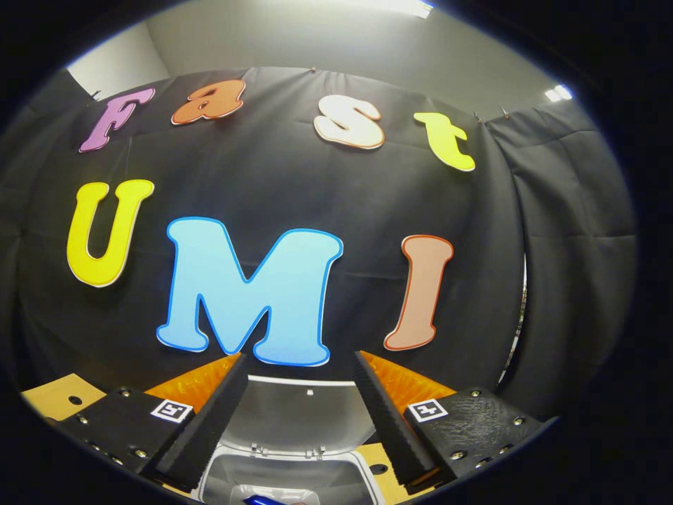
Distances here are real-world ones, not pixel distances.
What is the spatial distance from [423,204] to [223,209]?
426 mm

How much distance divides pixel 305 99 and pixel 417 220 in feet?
1.512

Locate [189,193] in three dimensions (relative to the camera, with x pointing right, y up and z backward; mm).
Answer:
(-291, 141, -370)

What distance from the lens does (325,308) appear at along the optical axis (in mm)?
397

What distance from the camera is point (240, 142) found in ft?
1.345

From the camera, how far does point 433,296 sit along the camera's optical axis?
0.466 metres

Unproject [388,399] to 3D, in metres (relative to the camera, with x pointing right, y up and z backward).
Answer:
(0.027, -0.076, -0.082)

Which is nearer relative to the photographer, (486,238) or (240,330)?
(240,330)

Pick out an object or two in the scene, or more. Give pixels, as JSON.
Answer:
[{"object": "lid", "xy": [298, 414]}, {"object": "bin", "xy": [214, 477]}]

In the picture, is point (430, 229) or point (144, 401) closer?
point (144, 401)

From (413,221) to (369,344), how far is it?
0.308 m

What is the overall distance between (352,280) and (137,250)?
1.480 feet

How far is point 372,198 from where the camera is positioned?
1.481 feet

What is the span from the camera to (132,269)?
12.65 inches

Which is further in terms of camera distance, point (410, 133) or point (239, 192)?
point (410, 133)

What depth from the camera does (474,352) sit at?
474 mm

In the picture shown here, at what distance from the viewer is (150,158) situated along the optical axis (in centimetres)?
35.5

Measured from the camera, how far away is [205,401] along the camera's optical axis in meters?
0.067
